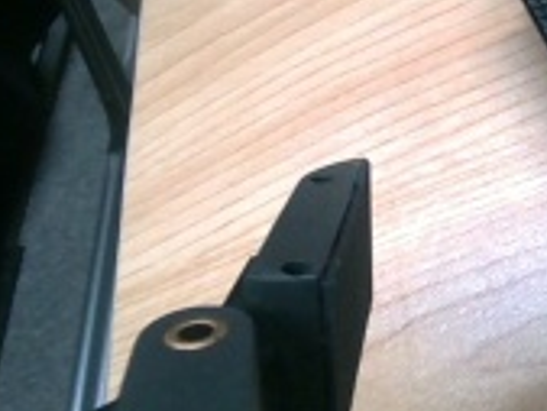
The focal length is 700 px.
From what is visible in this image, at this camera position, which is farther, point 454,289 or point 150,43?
point 150,43

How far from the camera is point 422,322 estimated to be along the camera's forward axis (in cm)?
13.9

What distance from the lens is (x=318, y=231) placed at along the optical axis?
3.34 inches

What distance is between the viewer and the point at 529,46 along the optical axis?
150 millimetres

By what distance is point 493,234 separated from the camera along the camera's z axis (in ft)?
0.449

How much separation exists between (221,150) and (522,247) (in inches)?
3.58

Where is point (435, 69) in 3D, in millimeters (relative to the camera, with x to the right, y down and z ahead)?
(39, -33, 163)

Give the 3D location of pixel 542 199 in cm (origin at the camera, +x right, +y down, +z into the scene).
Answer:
(5.4, -0.1, 13.4)

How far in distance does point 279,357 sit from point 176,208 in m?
0.121

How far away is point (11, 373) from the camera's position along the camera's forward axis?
1007mm

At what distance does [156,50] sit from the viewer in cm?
23.4

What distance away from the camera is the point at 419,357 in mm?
136

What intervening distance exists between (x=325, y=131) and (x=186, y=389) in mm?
118

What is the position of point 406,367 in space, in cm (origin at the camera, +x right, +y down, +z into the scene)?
(2.6, 3.2, 13.7)

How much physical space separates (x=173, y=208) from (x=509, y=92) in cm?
9.4

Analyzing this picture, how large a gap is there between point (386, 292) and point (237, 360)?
0.083 m

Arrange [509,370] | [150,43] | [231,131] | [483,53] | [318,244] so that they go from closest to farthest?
1. [318,244]
2. [509,370]
3. [483,53]
4. [231,131]
5. [150,43]

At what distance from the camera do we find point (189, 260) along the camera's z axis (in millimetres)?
184

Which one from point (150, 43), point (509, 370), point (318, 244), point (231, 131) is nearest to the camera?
point (318, 244)

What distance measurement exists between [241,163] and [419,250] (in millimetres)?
61

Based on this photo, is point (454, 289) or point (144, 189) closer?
point (454, 289)

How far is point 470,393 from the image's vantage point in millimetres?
127

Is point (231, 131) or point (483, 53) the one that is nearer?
point (483, 53)
